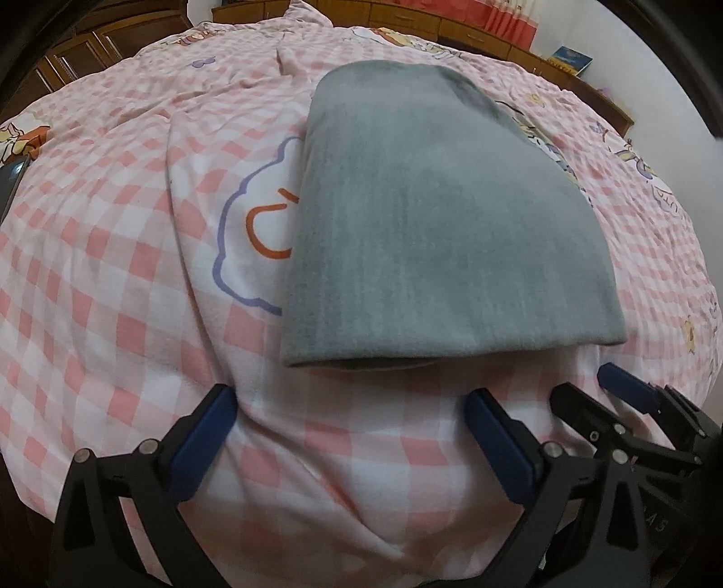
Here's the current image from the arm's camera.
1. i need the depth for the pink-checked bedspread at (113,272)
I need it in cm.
~9.6cm
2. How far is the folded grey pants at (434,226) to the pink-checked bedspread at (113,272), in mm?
~142mm
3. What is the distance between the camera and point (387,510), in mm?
~77mm
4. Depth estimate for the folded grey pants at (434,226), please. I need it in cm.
~8.5cm
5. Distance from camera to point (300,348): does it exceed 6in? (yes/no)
no
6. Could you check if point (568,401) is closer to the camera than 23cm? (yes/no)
yes
